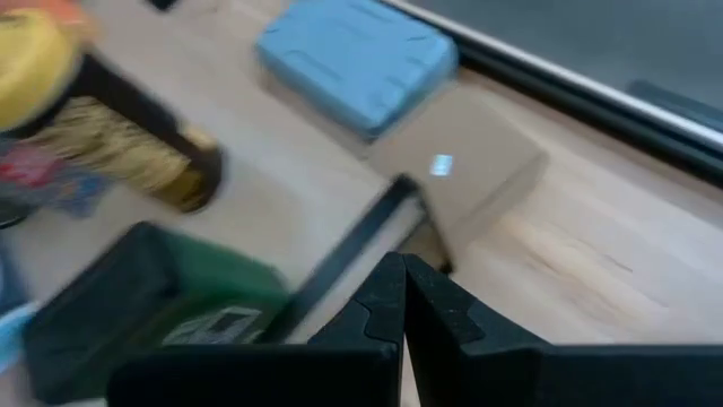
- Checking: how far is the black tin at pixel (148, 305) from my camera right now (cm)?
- 10.4 cm.
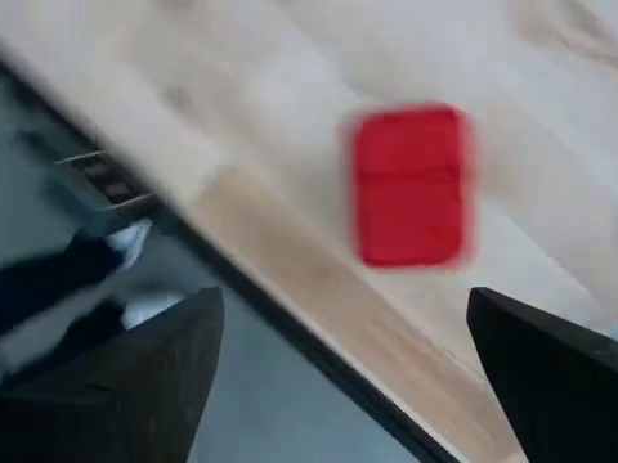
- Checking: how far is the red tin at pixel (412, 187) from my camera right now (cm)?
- 16.5 cm.
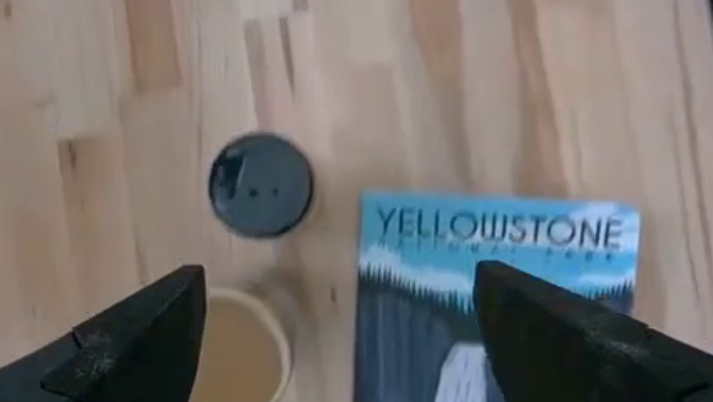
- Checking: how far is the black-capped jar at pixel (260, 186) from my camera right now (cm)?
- 22.1 cm.
